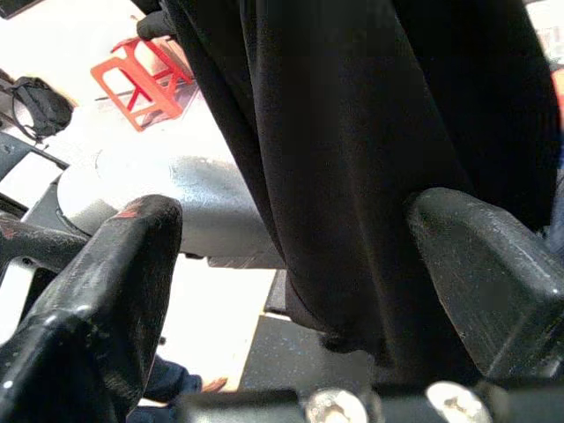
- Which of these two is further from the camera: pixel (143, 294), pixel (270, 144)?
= pixel (270, 144)
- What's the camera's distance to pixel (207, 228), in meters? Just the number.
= 0.268
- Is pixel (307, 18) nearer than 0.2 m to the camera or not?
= Yes
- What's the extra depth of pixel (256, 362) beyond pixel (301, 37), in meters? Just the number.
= 0.821
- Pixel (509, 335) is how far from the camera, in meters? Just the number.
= 0.063
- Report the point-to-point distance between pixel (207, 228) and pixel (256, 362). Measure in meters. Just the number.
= 0.743
